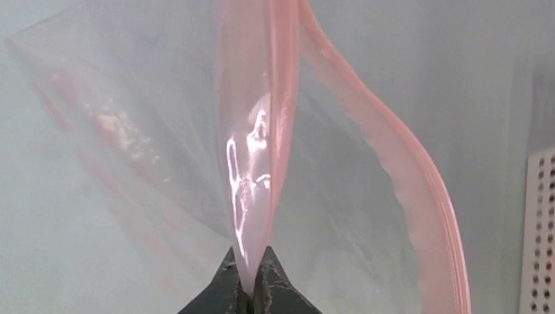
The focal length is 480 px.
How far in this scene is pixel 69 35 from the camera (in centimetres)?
41.6

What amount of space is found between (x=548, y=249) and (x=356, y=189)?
224 mm

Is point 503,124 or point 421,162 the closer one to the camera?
point 421,162

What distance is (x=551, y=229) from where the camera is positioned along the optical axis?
0.530 m

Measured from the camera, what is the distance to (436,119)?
0.546 meters

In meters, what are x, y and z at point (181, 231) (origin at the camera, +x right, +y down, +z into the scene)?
(-0.083, 0.064, 0.409)

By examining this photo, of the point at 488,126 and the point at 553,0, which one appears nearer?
the point at 488,126

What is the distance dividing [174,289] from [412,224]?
27.1 cm

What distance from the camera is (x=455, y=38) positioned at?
57.7 centimetres

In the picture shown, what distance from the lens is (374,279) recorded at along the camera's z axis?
0.480 m

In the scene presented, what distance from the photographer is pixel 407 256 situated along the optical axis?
1.641ft

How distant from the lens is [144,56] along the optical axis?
431 millimetres

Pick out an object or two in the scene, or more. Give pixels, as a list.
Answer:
- zipper [260,52]

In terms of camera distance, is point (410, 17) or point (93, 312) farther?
point (410, 17)

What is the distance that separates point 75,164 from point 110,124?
0.146 ft

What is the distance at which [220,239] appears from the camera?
41.4 cm

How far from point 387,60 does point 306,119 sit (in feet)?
0.401

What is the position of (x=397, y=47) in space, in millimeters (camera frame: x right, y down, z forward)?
(130, -117, 544)
